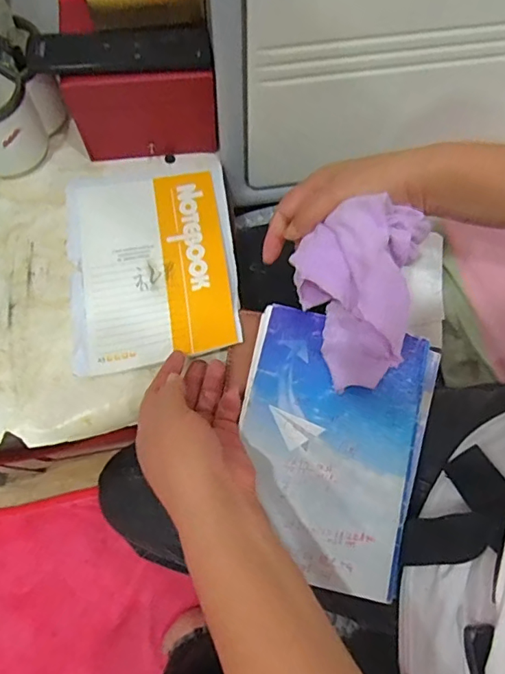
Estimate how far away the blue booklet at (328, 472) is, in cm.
40.4
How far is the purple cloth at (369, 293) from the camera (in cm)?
40.2
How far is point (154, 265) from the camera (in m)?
0.478
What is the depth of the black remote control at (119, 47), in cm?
42.2
